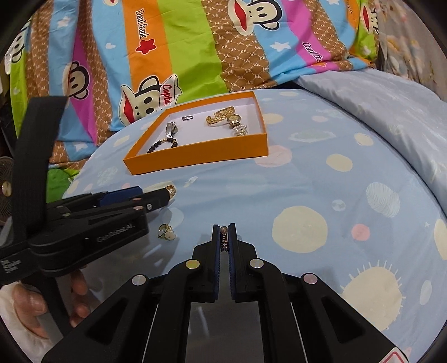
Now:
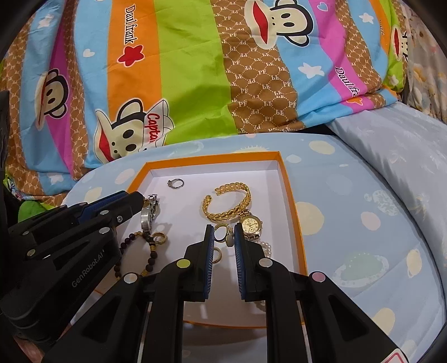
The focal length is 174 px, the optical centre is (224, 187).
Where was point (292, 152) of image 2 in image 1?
[266, 96]
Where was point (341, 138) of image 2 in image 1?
[305, 88]
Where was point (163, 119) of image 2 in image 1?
[174, 88]
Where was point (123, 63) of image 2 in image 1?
[141, 52]
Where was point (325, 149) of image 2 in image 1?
[291, 94]
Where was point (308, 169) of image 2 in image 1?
[275, 102]
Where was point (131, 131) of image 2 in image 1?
[150, 98]
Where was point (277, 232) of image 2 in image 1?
[251, 124]
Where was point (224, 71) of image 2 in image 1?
[216, 53]
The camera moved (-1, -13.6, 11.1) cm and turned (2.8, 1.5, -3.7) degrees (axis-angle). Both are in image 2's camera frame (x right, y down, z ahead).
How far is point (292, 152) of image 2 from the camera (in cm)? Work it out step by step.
Same point in image 1: (266, 96)
Lens distortion: too large to triangulate
Depth ≈ 27.2 cm
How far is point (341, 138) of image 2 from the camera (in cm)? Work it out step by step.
Same point in image 1: (305, 88)
Lens distortion: too large to triangulate
Depth ≈ 28.1 cm
